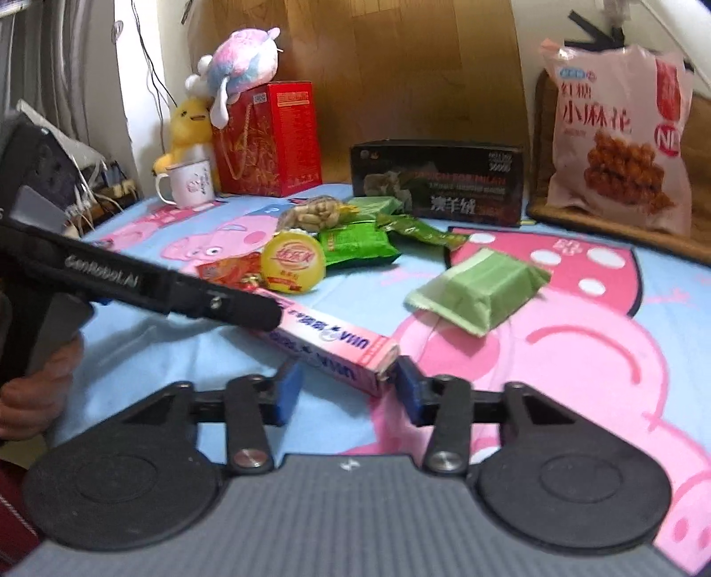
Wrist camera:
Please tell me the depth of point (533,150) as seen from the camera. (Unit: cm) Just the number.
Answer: 40.6
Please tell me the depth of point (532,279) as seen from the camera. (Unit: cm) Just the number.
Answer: 19.2
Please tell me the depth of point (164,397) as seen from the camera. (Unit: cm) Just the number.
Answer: 7.8
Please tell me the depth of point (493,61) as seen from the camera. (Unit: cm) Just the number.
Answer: 35.3
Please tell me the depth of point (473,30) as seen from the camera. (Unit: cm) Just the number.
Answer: 34.1
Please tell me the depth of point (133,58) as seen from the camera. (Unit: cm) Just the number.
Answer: 60.6
